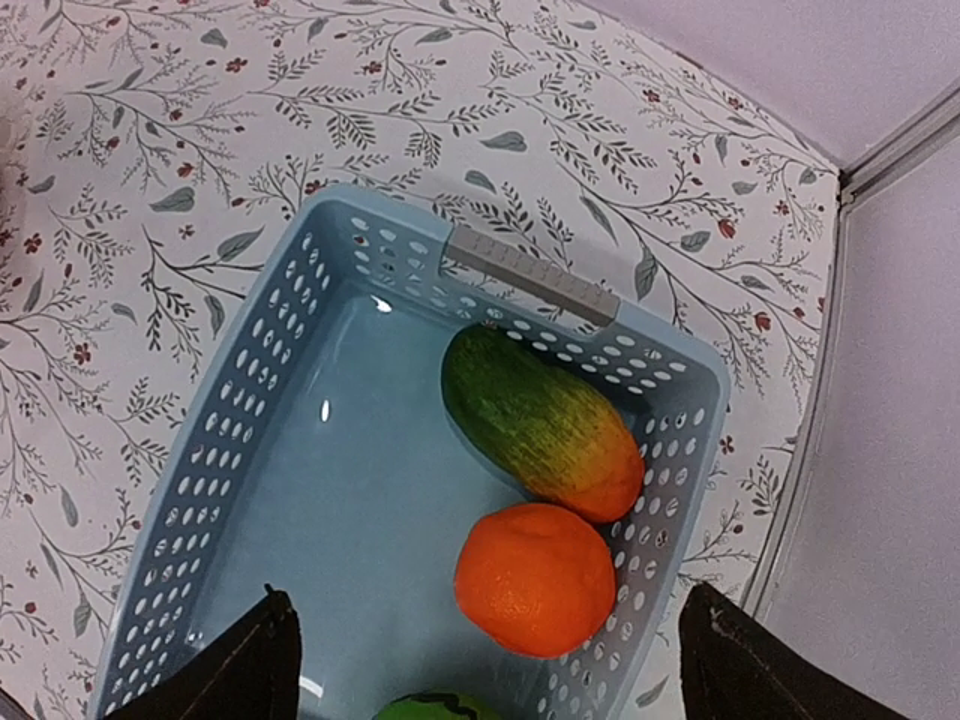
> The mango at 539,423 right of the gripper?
yes
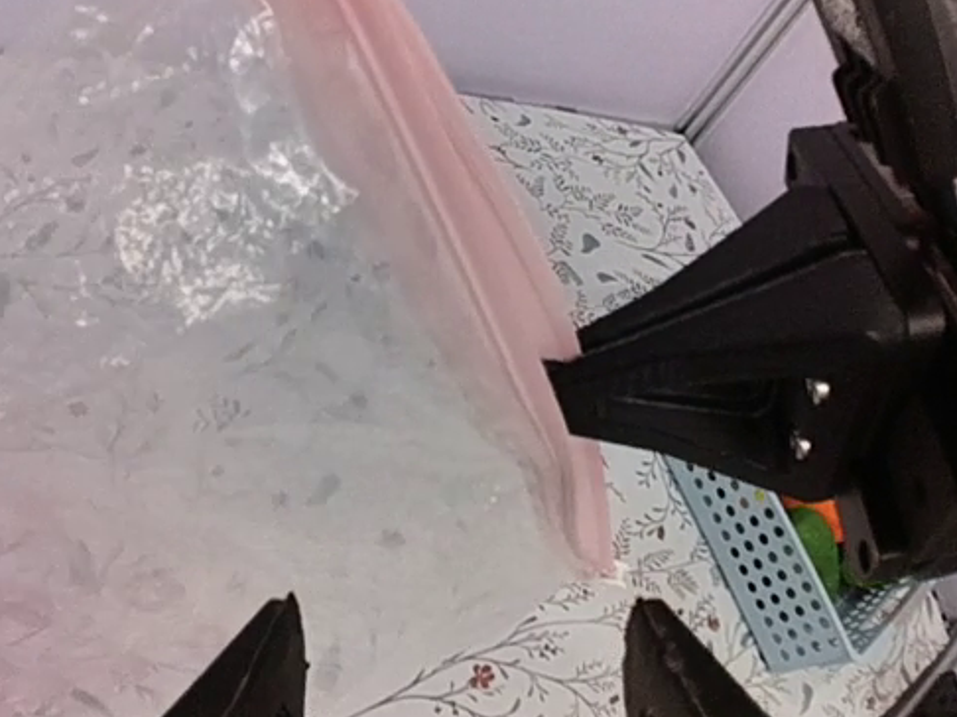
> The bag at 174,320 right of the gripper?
no
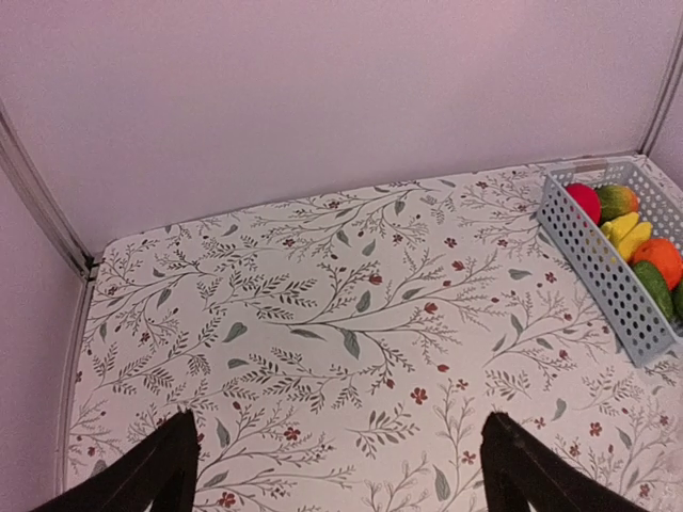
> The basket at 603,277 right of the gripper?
yes
